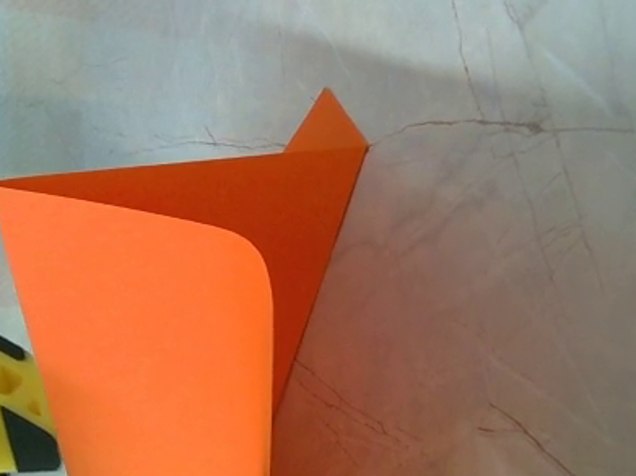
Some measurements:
Range to the paper located at (152, 325)? -> 113 mm.
distance from camera to pixel (202, 169)? -> 113 mm.
Measure pixel (361, 249) to the paper located at (152, 325), straight line. -> 44 mm.
Pick the farther one: pixel (361, 249) or pixel (571, 267). -> Pixel (361, 249).
What depth would a depth sensor at the camera report for pixel (487, 369)? -> 107 mm.
Quick one: depth of pixel (628, 384)? -> 89 mm.
So how far is pixel (495, 12) from pixel (604, 439)? -> 66 mm.
Let me know the depth of pixel (495, 12). -> 105 mm.
